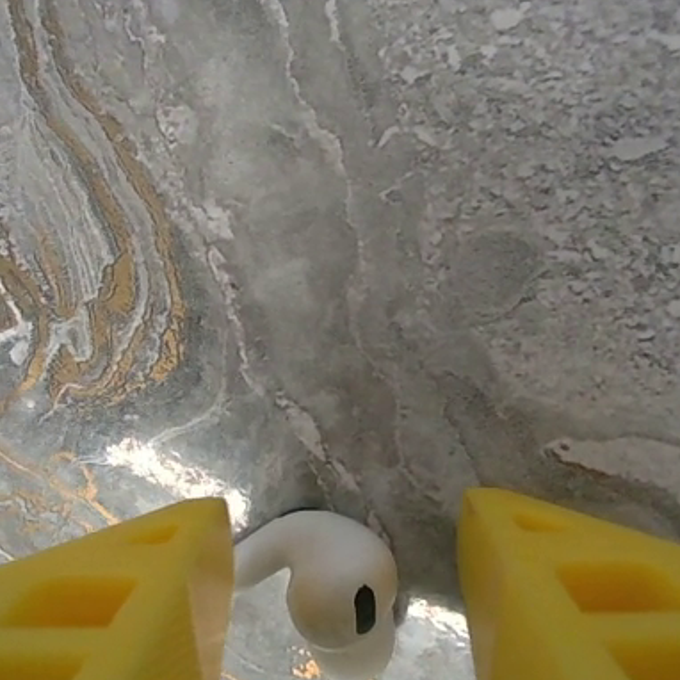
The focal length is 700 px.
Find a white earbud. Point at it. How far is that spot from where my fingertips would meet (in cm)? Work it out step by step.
Where the fingertips would meet: pixel (345, 525), depth ≈ 9.4 cm
White earbud: pixel (331, 582), depth ≈ 8.9 cm
Forward = object depth - fingertip depth = 8.9 - 9.4 = -0.5 cm
Right of the fingertips ≈ -0.2 cm
Down from the fingertips ≈ 0.6 cm
Straight-line distance = √(forward² + right² + down²) = √((-0.5)² + (-0.2)² + 0.6²) = 0.8 cm
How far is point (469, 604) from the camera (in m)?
0.088
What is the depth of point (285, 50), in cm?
9.6
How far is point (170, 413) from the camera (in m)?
0.108
